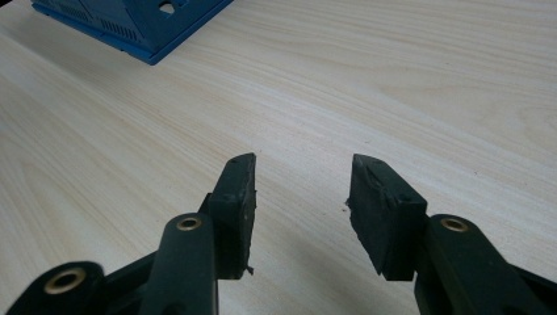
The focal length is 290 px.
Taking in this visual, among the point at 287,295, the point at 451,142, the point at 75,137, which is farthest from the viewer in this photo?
the point at 75,137

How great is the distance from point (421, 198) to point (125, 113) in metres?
0.212

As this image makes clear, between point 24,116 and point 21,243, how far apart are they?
0.400 feet

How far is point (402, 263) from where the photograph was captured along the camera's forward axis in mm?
71

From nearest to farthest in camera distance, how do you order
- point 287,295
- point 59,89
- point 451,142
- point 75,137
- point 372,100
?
1. point 287,295
2. point 451,142
3. point 372,100
4. point 75,137
5. point 59,89

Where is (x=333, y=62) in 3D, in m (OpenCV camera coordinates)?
(0.040, -0.069, 0.207)

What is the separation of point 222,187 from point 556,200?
0.152 meters

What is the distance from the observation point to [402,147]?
0.519 ft

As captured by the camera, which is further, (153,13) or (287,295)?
(153,13)

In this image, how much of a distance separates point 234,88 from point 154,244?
0.117 meters

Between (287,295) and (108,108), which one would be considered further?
(108,108)

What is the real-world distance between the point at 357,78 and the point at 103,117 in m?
0.190

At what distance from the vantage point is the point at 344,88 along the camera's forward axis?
19.0cm

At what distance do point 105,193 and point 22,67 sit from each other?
0.667ft

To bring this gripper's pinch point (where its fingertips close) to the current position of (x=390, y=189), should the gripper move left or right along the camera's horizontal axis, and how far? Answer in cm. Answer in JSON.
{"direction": "right", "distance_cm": 2.0}

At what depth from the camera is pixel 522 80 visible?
17.0 centimetres

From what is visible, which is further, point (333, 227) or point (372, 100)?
point (372, 100)

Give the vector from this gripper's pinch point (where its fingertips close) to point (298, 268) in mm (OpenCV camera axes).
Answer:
(1, 45, 20)

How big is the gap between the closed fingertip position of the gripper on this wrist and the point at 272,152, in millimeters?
61

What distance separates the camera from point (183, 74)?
0.749 feet

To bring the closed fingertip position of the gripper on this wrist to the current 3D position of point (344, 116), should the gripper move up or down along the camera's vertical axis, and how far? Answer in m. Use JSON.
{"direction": "up", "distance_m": 0.032}

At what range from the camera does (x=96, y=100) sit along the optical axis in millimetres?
228

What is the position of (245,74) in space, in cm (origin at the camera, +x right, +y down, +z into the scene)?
(-2.5, -6.3, 21.6)

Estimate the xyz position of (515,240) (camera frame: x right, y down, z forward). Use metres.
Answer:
(0.104, 0.037, 0.124)

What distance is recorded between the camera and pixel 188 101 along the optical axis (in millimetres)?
209

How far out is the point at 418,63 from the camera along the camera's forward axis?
19.2 cm

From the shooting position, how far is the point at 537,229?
0.409 feet
